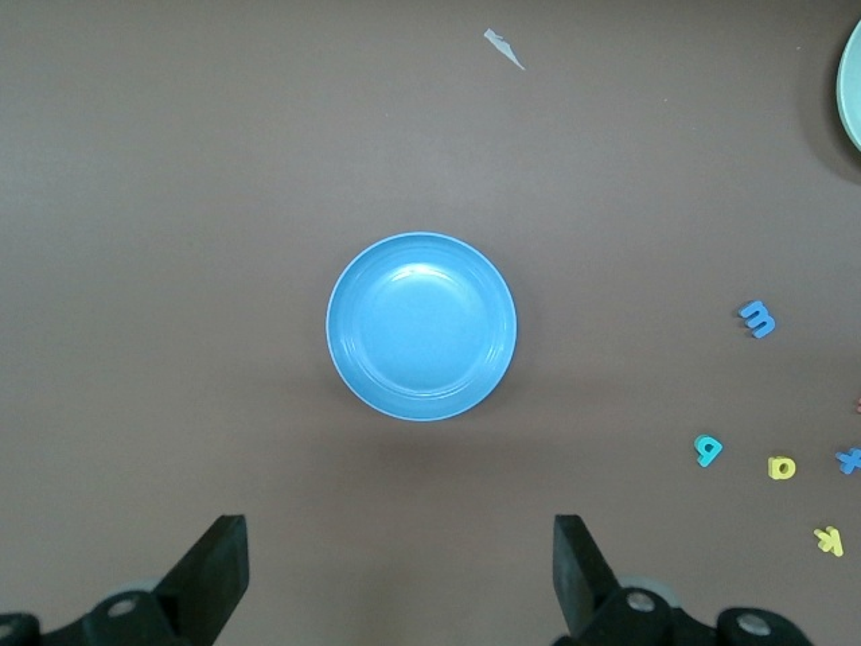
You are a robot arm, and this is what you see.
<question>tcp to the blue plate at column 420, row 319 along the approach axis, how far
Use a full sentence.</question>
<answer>Along the tool axis, the blue plate at column 420, row 319 sits beyond the tool tip by 0.401 meters.</answer>
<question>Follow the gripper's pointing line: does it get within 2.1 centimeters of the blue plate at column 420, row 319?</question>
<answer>no</answer>
